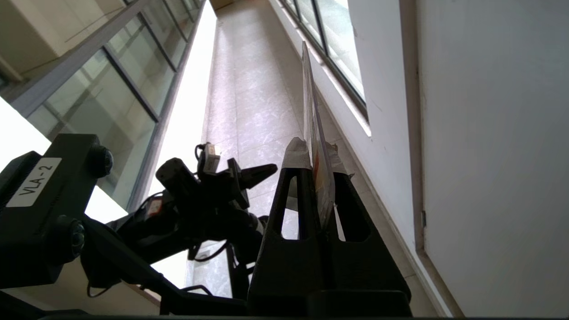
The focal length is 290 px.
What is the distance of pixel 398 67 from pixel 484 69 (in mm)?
295

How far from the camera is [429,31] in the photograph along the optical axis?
62.7 centimetres

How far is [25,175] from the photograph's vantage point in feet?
0.504

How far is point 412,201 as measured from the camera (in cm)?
109.3

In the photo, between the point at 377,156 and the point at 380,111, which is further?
the point at 377,156

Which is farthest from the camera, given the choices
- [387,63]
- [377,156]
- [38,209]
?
[377,156]

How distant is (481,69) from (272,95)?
3052 millimetres

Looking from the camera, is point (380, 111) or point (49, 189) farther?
point (380, 111)

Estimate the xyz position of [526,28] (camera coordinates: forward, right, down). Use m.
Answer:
(0.395, 0.333, -0.181)

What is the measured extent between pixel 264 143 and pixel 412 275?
1835mm

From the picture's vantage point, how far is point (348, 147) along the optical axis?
217.6 cm

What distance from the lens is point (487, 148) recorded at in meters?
0.570

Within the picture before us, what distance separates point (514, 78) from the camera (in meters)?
0.443

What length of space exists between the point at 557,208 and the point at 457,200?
13.01 inches

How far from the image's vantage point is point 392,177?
1.263 metres

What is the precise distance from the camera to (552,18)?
0.358m

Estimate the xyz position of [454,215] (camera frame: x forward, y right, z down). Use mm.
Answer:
(822, 485, 157)
